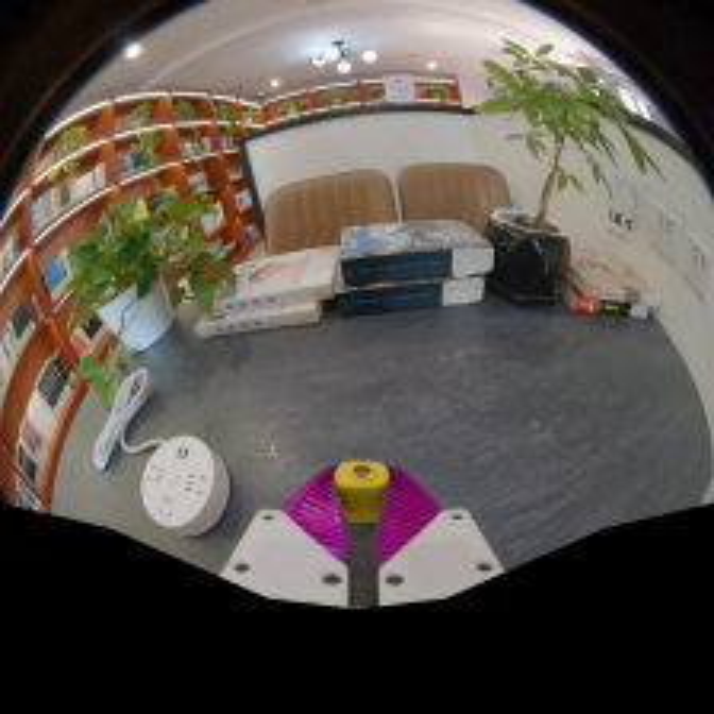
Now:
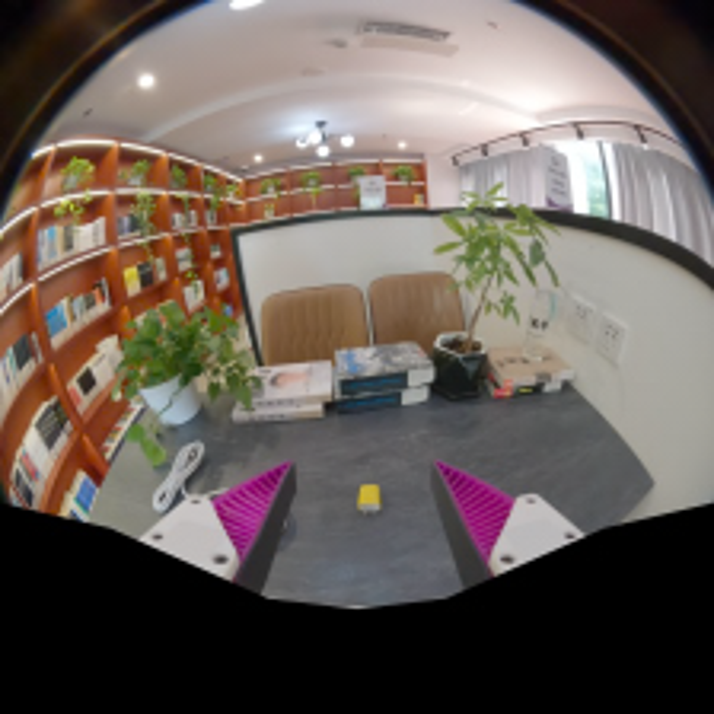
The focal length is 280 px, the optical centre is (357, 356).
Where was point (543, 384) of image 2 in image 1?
[630, 304]
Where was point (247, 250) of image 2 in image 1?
[256, 155]
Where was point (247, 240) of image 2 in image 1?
[256, 146]
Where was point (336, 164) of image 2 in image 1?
[361, 82]
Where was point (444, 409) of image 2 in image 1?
[507, 317]
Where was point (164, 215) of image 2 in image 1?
[171, 145]
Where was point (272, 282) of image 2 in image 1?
[287, 185]
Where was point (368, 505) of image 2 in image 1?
hidden
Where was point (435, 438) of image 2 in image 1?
[497, 362]
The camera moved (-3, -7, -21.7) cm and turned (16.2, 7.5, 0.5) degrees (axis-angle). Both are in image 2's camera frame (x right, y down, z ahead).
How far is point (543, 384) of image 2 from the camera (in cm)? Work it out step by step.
Same point in image 1: (630, 304)
Lens distortion: too large to triangulate
Depth by eye ≈ 56.7 cm
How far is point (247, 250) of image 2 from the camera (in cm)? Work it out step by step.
Same point in image 1: (256, 155)
Lens distortion: too large to triangulate
Depth by eye ≈ 144.6 cm
